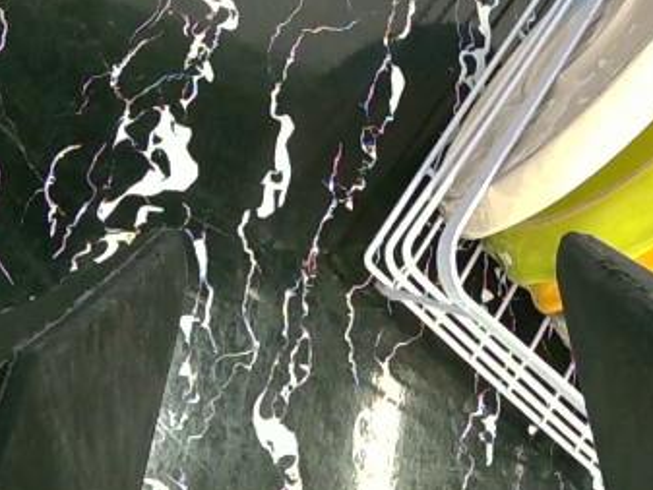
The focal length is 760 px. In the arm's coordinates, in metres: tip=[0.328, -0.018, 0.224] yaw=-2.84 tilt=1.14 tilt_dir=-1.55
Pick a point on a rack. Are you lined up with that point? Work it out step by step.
Rack: at (528, 353)
Where the gripper would land if it went straight down: (129, 274)
Gap right in the picture ≈ 0.128 m
Gap up in the picture ≈ -0.030 m
Picture right, in the arm's axes = (cos(yaw), sin(yaw)) = (cos(-2.84), sin(-2.84)) = (-0.955, -0.297)
Picture up, in the arm's axes = (-sin(yaw), cos(yaw)) = (0.297, -0.955)
Move = gap right × picture right + gap up × picture up = 0.128 × (-0.955, -0.297) + (-0.030) × (0.297, -0.955) = (-0.131, -0.009) m
New position = tip + move = (0.328, -0.018) + (-0.131, -0.009) = (0.197, -0.027) m
Distance to move = √((-0.131)² + (-0.009)²) = 0.131 m
Lined up (within 0.02 m)? 0.131 ≥ 0.02, so no
